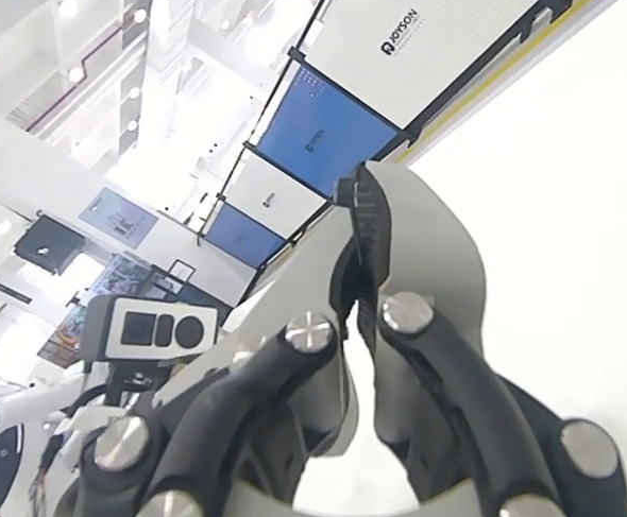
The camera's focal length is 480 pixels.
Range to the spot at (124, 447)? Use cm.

About 8.0 cm

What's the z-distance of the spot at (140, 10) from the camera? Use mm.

About 5103 mm

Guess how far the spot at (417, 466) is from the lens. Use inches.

About 3.5 in

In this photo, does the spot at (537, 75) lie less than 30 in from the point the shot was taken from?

Yes

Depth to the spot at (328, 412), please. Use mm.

About 95 mm

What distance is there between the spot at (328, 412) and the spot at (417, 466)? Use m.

About 0.019 m

